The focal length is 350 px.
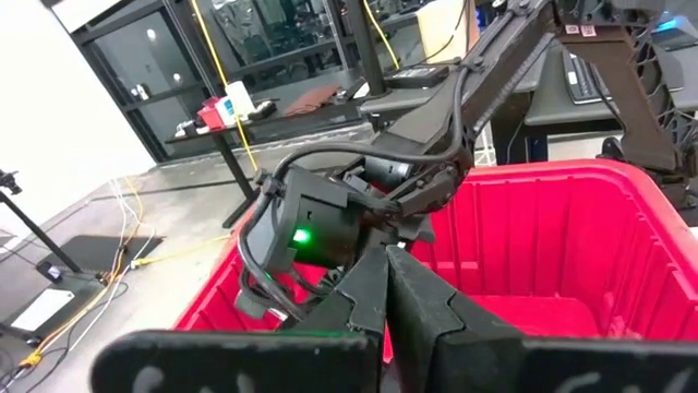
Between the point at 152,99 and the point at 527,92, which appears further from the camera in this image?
the point at 152,99

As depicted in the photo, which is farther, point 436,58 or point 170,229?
point 170,229

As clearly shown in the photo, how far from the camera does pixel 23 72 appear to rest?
3761 millimetres

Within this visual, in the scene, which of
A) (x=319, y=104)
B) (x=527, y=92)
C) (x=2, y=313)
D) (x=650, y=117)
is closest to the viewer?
(x=650, y=117)

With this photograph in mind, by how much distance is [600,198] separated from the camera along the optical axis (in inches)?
14.85

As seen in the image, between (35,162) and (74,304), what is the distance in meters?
2.188

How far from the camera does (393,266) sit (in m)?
0.088

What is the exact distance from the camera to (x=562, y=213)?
0.408 m

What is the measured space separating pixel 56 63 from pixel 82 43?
0.603 metres

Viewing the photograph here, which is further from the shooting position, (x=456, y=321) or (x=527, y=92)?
(x=527, y=92)

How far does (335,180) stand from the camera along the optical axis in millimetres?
272

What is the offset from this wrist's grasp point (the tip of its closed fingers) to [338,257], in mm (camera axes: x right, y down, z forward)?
(-20, 23, 152)

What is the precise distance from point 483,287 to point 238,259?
339 mm

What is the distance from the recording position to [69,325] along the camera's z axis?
2.458m

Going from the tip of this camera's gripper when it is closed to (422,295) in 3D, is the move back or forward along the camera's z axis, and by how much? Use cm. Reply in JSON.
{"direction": "back", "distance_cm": 3.8}

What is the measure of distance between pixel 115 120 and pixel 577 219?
5.580 m

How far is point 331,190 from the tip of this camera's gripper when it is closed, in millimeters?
145

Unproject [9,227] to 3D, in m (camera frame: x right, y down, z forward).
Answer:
(-3.361, 0.264, 3.424)

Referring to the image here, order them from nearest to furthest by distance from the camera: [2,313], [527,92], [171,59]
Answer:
[527,92] → [2,313] → [171,59]

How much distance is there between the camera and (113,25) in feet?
14.286

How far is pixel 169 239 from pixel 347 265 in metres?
3.248

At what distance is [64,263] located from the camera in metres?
3.006

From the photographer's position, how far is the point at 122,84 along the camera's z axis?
4.767 meters

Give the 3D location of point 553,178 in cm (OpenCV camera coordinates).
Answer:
(22.4, -2.5, 39.1)

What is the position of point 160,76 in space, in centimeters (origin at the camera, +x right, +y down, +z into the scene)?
(-252.0, -162.5, 460.6)

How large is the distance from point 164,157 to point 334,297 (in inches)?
228.75

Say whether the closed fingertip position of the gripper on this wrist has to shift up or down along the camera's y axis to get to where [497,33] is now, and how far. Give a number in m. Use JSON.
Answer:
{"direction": "up", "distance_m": 0.165}
